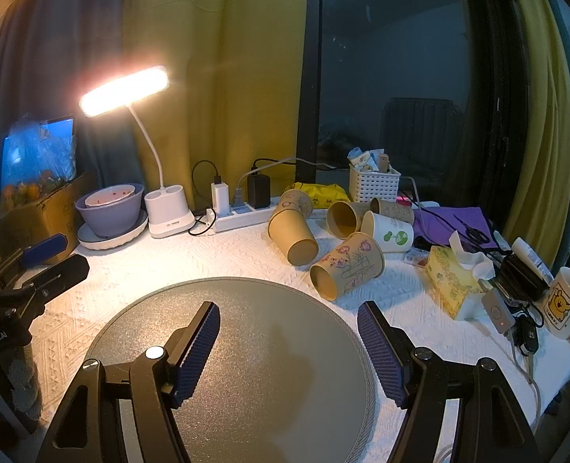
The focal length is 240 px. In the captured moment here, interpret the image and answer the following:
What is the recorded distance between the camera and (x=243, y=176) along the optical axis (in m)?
0.502

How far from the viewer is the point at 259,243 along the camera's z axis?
1.461ft

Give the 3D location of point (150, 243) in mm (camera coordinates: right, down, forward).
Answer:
(-270, 23, 431)

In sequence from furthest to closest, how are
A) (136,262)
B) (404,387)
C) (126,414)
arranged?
(136,262) → (126,414) → (404,387)

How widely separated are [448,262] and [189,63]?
581 millimetres

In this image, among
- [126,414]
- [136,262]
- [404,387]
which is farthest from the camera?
[136,262]

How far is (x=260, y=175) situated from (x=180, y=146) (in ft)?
0.613

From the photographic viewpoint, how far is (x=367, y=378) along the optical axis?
0.197 metres

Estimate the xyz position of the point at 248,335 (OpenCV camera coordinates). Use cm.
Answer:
(-4.1, 11.6, 25.3)

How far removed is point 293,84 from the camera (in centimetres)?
43.2

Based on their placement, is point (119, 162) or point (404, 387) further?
point (119, 162)

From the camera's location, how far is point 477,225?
42.2 cm

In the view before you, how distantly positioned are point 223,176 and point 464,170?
3.452ft

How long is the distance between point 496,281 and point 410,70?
2.407 ft

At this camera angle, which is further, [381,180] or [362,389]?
[381,180]

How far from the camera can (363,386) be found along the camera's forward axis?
0.190 meters

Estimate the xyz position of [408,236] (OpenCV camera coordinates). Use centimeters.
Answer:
(21.2, 0.7, 38.0)

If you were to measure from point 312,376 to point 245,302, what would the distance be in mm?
134

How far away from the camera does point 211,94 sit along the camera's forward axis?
43.8cm

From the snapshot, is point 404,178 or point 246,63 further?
point 404,178

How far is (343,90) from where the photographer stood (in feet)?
1.848

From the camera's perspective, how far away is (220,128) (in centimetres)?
47.6

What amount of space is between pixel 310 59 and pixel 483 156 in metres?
0.835
